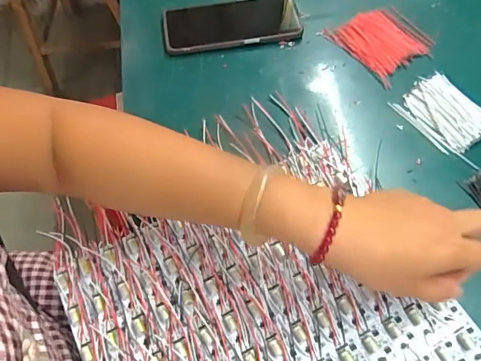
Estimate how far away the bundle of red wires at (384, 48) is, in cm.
50.6
